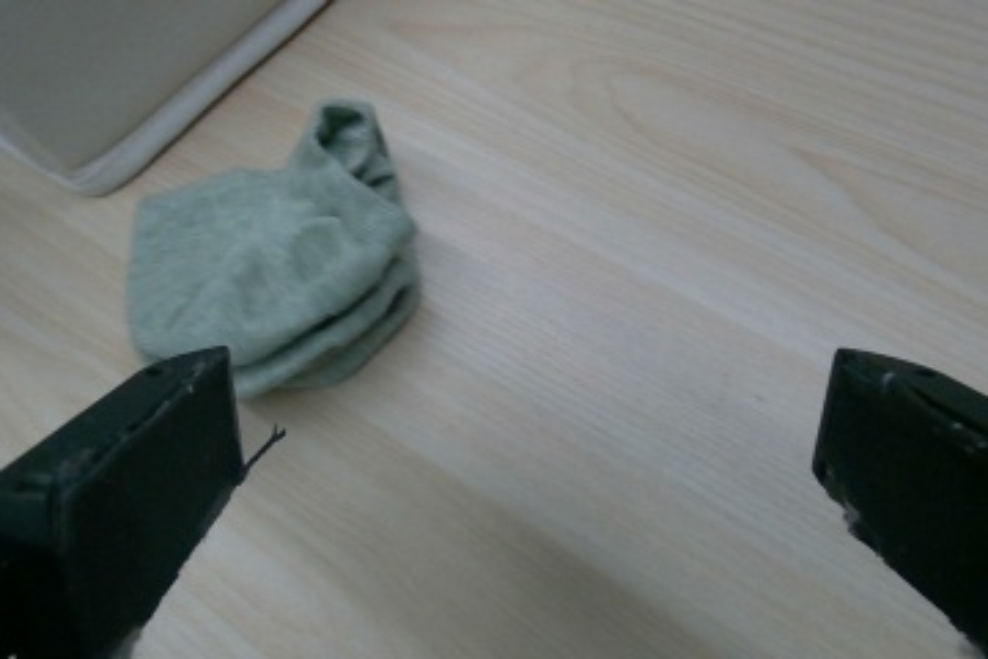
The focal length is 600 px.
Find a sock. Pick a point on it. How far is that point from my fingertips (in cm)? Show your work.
Where the fingertips would meet: at (521, 363), depth ≈ 11.2 cm
Sock: at (267, 267), depth ≈ 15.6 cm
Forward = object depth - fingertip depth = 15.6 - 11.2 = 4.4 cm
Right of the fingertips ≈ -6.3 cm
Down from the fingertips ≈ -2.3 cm
Straight-line distance = sqrt(forward^2 + right^2 + down^2) = sqrt(4.4^2 + (-6.3)^2 + (-2.3)^2) = 8.0 cm
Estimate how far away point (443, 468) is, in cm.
16.2
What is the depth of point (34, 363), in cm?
18.4
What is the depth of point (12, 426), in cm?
17.5
